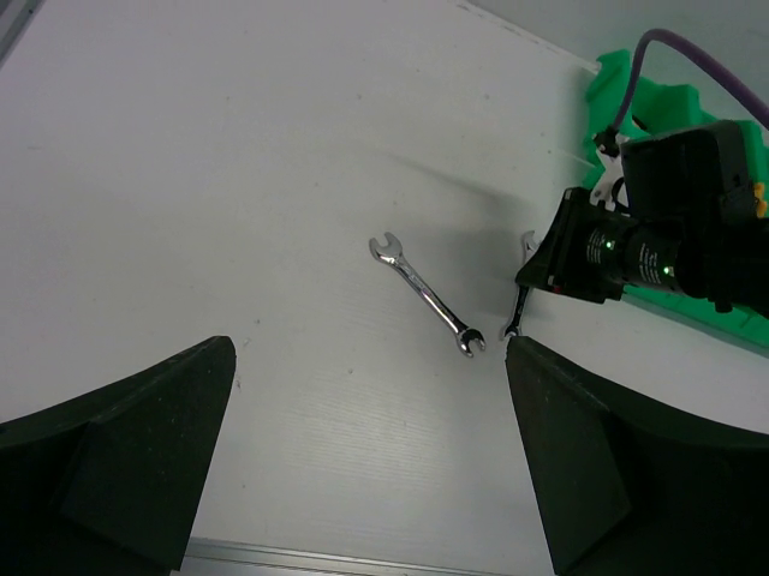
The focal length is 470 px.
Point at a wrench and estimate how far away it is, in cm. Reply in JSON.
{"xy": [388, 255], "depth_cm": 46.6}
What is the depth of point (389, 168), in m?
0.50
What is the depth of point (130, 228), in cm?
39.0
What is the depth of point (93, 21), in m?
0.44
